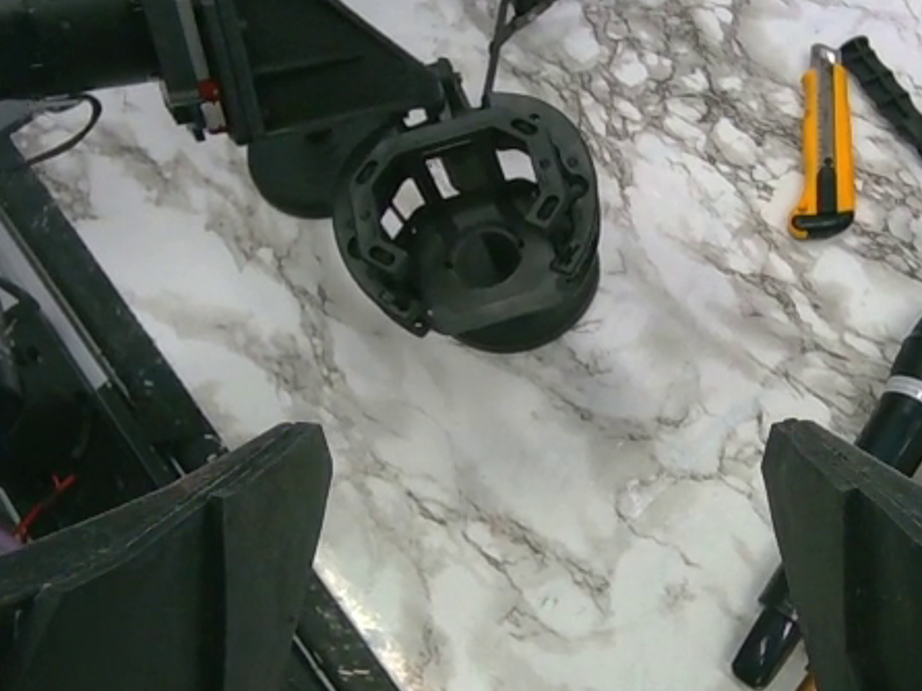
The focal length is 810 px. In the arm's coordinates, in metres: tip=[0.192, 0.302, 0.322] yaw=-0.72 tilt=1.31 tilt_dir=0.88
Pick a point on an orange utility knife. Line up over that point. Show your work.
Orange utility knife: at (823, 212)
Going straight down, the gripper lands at: (620, 620)
Offset right in the image ≈ 0.130 m
Offset up in the image ≈ 0.227 m
Image right, in the arm's axes = (cos(yaw), sin(yaw)) = (cos(-0.72), sin(-0.72)) = (0.752, -0.659)
Image up, in the arm's axes = (-sin(yaw), cos(yaw)) = (0.659, 0.752)
Move = offset right · image right + offset up · image up = 0.130 · (0.752, -0.659) + 0.227 · (0.659, 0.752) = (0.247, 0.085) m
Goal = tip + move = (0.192, 0.302) + (0.247, 0.085) = (0.439, 0.387) m
Distance to move = √(0.247² + 0.085²) = 0.261 m
Lined up before the move (within 0.02 m)? 0.261 ≥ 0.02, so no
